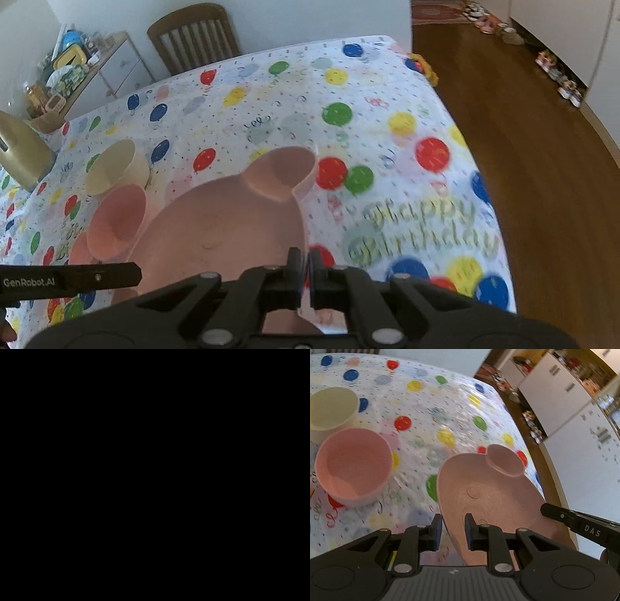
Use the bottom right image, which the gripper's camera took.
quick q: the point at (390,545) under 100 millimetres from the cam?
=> yes
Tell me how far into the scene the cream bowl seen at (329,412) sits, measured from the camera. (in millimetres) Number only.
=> 233
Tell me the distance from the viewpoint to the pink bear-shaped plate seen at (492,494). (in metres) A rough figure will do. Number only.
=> 0.23
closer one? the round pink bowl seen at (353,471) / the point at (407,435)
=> round pink bowl seen at (353,471)
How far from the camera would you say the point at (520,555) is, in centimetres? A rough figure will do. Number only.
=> 8
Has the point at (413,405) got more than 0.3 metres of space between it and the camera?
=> yes
